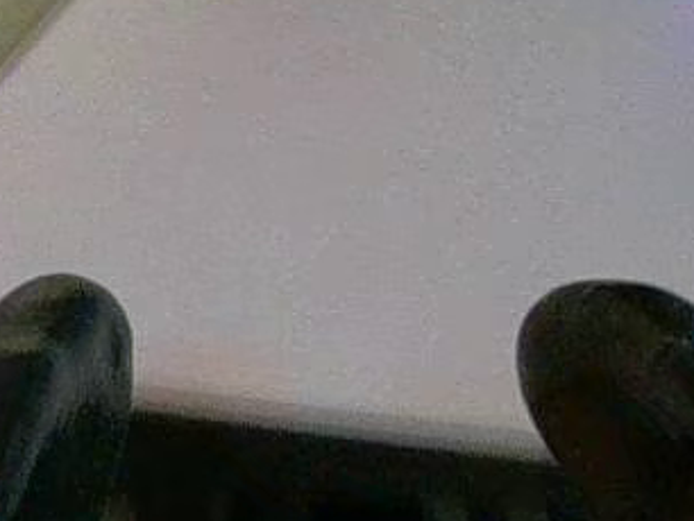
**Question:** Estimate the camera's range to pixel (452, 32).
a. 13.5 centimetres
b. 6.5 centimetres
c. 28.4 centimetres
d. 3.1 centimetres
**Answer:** c. 28.4 centimetres

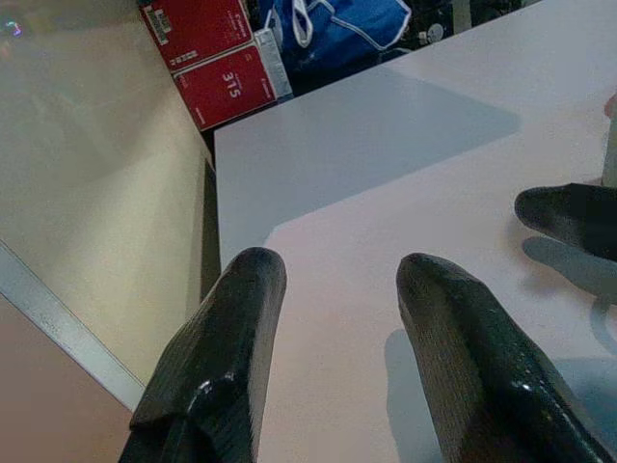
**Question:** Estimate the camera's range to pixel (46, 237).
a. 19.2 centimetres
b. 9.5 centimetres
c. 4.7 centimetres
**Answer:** a. 19.2 centimetres

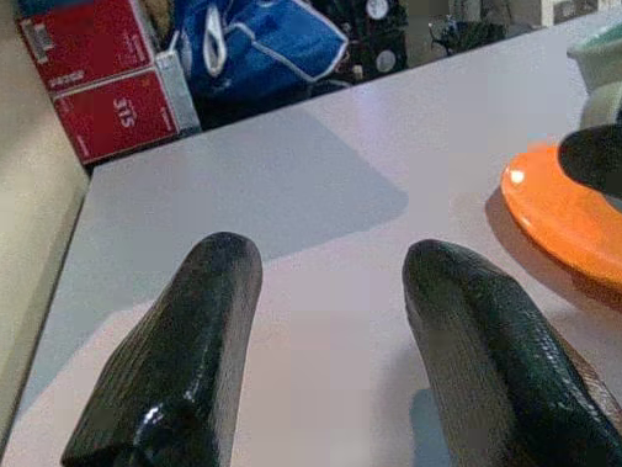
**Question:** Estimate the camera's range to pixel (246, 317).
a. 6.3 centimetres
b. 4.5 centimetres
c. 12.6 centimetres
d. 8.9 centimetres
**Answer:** d. 8.9 centimetres

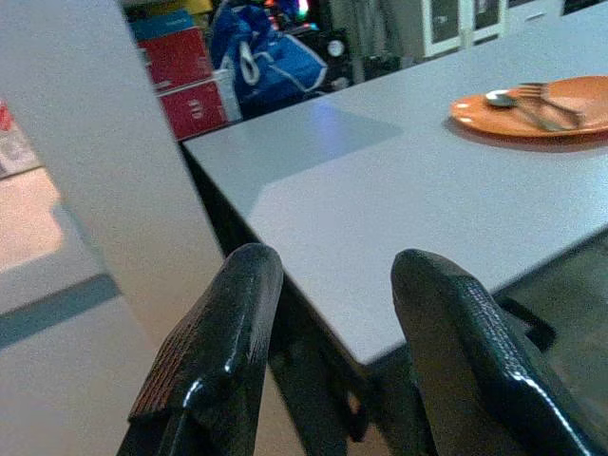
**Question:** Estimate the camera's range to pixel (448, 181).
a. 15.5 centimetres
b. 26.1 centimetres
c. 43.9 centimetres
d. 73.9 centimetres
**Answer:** c. 43.9 centimetres

